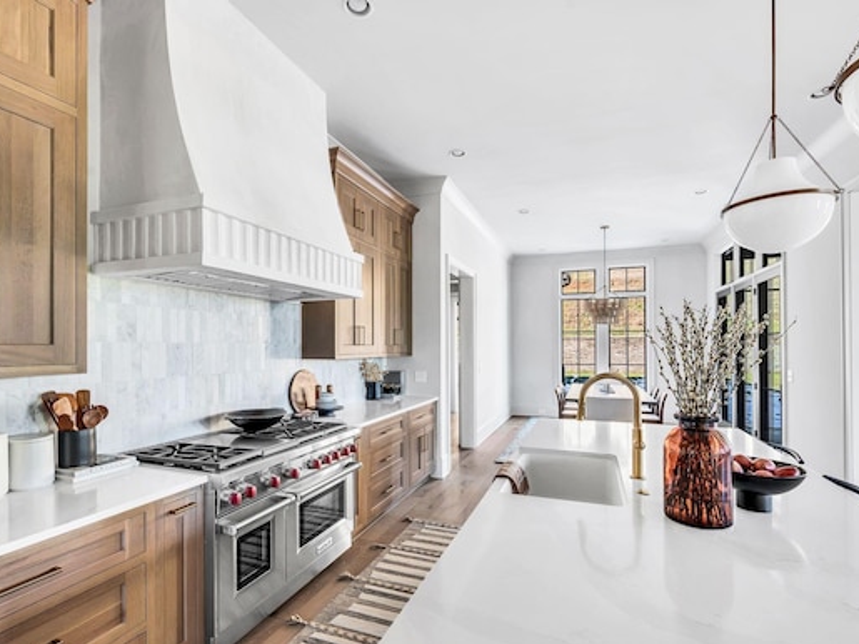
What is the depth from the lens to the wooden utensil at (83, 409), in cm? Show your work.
Edge pixels: (83, 389), (83, 429)
Real span parallel to the image plane ≈ 17.0 cm
Span in pixels = 429 − 389 = 40 px
Focal length ≈ 470 px
Distance = focal length × real span ÷ span in pixels = 470 × 17.0 ÷ 40 = 199.8 cm
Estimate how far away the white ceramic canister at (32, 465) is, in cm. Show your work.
Edge pixels: (32, 433), (32, 490)
Real span parallel to the image plane ≈ 21.1 cm
Span in pixels = 490 − 433 = 57 px
Distance = focal length × real span ÷ span in pixels = 470 × 21.1 ÷ 57 = 174.0 cm
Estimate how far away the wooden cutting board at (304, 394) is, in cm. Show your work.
Edge pixels: (303, 368), (303, 412)
Real span parallel to the image plane ≈ 33.4 cm
Span in pixels = 412 − 368 = 44 px
Distance = focal length × real span ÷ span in pixels = 470 × 33.4 ÷ 44 = 356.8 cm
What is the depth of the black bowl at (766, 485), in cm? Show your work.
Edge pixels: (732, 475), (806, 475)
Real span parallel to the image plane ≈ 21.9 cm
Span in pixels = 806 − 732 = 74 px
Distance = focal length × real span ÷ span in pixels = 470 × 21.9 ÷ 74 = 139.1 cm
